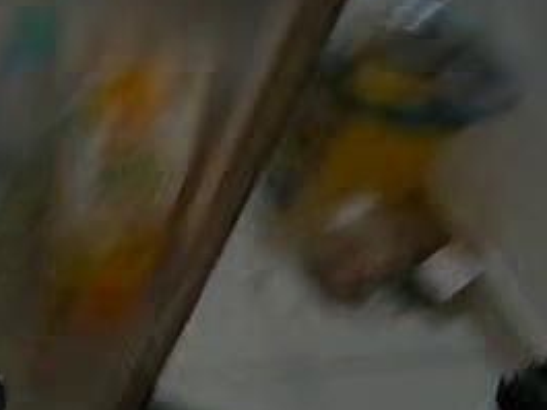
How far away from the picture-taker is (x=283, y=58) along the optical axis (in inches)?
22.40

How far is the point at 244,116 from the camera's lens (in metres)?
0.587

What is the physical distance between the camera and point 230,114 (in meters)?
0.584

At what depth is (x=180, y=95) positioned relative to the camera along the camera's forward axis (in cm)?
56.5

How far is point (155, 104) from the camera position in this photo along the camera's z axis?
1.845ft

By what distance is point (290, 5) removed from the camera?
55.5cm
